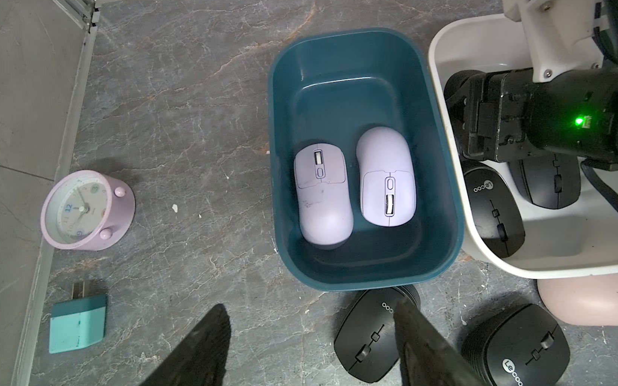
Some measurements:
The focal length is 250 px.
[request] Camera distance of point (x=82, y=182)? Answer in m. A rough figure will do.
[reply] Close to 0.30 m.
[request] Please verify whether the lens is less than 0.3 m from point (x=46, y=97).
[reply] nope
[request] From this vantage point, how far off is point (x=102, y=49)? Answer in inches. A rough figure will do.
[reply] Somewhere near 15 in.
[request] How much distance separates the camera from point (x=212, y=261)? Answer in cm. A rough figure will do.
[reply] Estimated at 29 cm.
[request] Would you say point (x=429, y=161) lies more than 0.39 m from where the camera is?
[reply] nope
